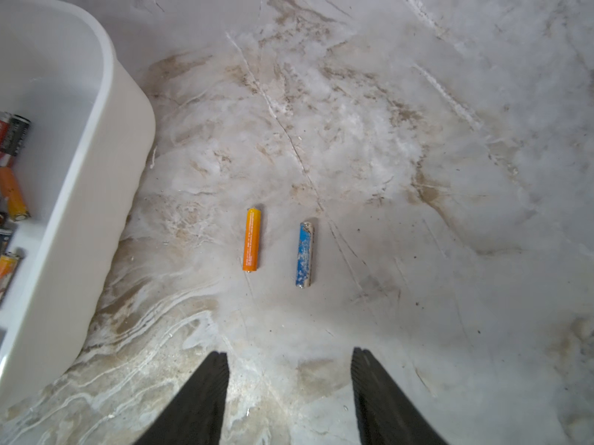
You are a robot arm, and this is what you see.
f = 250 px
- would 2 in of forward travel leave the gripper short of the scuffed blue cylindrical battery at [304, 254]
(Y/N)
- Y.
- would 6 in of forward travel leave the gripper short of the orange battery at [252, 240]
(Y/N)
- N.
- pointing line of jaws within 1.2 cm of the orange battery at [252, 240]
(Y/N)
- N.
